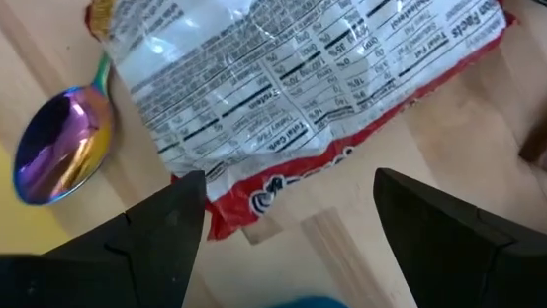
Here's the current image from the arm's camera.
**Measure the width of the iridescent spoon from the image.**
approx. 33 millimeters

**what is distance of the printed nutrition panel to the camera**
approx. 91 millimeters

**Can you estimate how long the iridescent spoon is?**
approx. 53 millimeters

